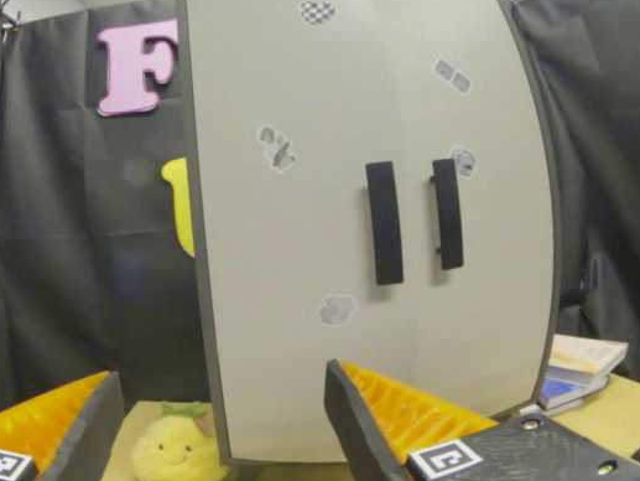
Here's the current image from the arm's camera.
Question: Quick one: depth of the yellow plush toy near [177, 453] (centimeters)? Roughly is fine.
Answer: ~62 centimeters.

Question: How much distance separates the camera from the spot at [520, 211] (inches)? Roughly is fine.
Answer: ~21 inches.

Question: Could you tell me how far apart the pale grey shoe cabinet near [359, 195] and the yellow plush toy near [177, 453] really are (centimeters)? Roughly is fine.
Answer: ~61 centimeters.

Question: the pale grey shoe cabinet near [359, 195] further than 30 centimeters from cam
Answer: Yep.

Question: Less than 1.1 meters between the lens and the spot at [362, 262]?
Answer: Yep.

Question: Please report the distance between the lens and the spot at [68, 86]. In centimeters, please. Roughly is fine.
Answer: ~101 centimeters.

